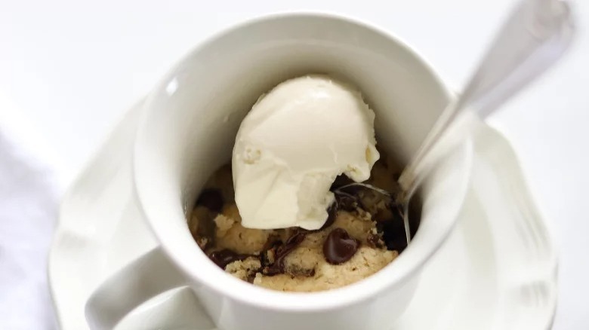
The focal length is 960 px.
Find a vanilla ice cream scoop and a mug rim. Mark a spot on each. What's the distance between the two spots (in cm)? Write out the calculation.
Vanilla ice cream scoop: pixel (300, 152), depth ~ 26.0 cm
Mug rim: pixel (270, 294), depth ~ 22.6 cm
Gap across the image ~ 3.5 cm
Depth gap = 26.0 - 22.6 = 3.4 cm
Straight-line distance = sqrt(gap across the image**2 + depth gap**2) = sqrt(3.5**2 + 3.4**2) = 4.9 cm
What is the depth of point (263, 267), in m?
0.264
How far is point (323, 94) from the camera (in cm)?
26.9
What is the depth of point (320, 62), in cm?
27.8
